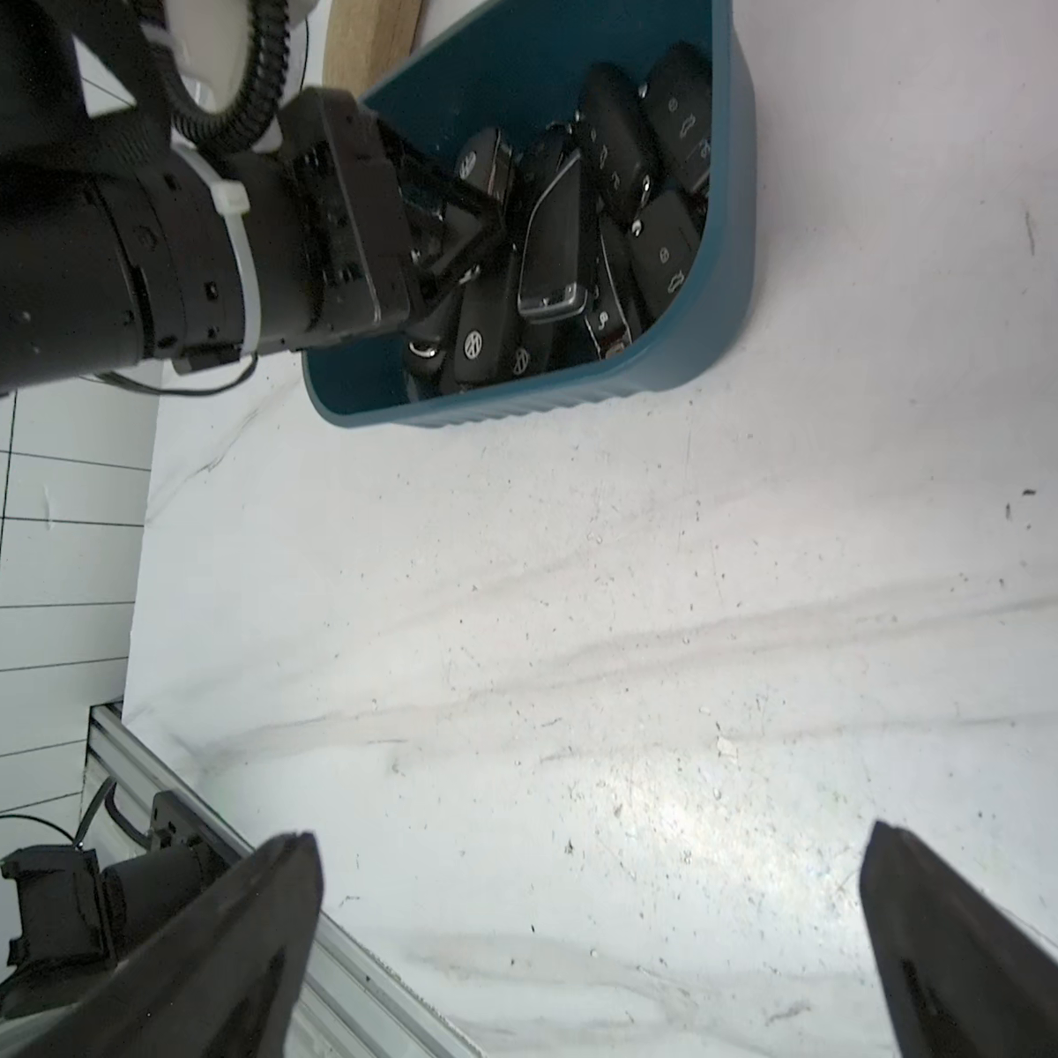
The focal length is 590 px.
> Could you tell me the width of the black car key seen at <617, 141> in inches?
around 1.3 inches
> How long is the black car key seen at <617, 141> in reality in inches?
around 2.5 inches
> How far back from the lens is the black car key seen at <617, 141> in inches?
around 10.3 inches
